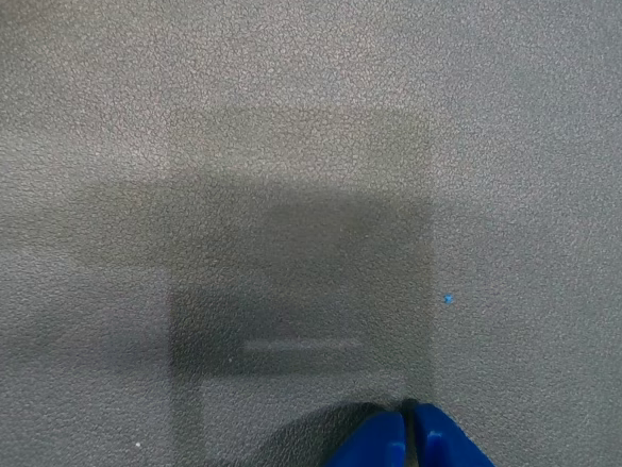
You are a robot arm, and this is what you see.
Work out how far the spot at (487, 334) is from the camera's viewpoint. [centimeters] It's roughly 9.6 cm from the lens.
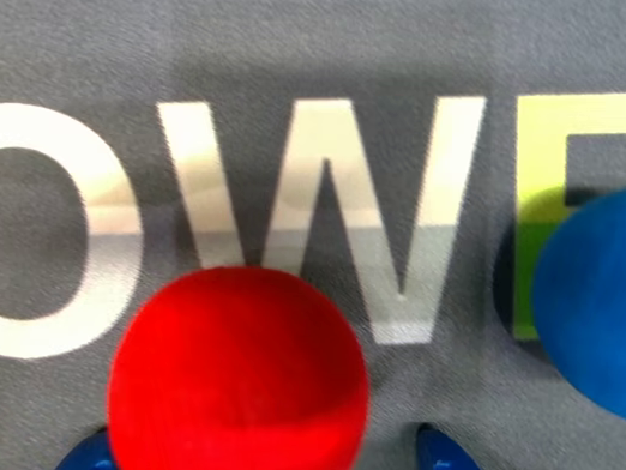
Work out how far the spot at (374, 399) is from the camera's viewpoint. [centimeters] It's roughly 7.0 cm from the lens.
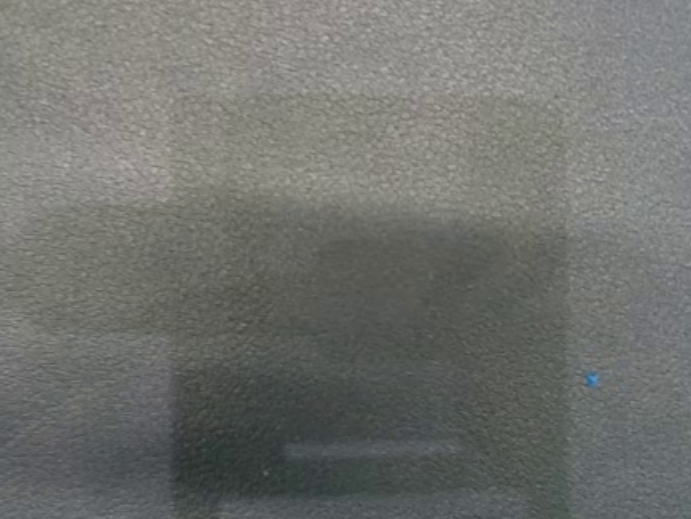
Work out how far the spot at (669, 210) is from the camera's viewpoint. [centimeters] It's roughly 9.3 cm from the lens.
